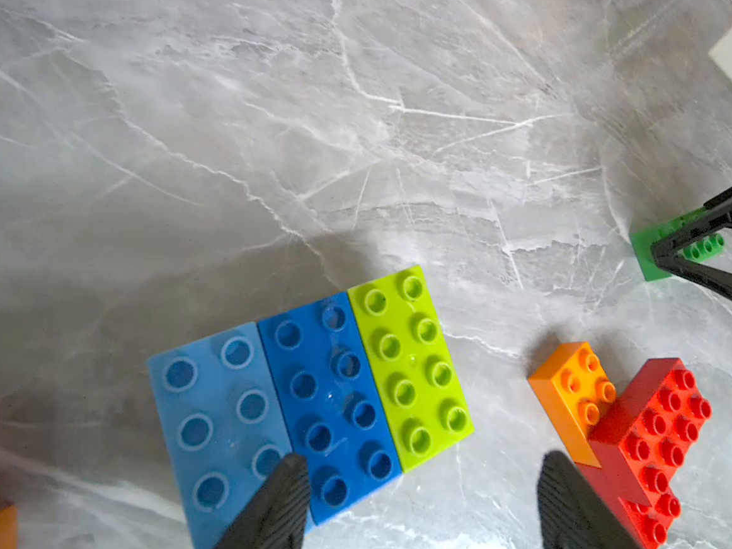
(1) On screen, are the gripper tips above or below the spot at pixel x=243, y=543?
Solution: above
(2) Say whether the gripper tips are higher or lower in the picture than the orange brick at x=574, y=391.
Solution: lower
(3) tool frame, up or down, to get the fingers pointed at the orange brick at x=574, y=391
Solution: down
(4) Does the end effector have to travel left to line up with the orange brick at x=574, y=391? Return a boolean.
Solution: false
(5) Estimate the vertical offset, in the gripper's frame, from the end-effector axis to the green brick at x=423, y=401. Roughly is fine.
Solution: 33 millimetres down
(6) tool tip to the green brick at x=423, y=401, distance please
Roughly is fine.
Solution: 61 millimetres
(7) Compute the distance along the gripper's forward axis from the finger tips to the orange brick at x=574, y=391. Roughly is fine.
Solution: 94 millimetres
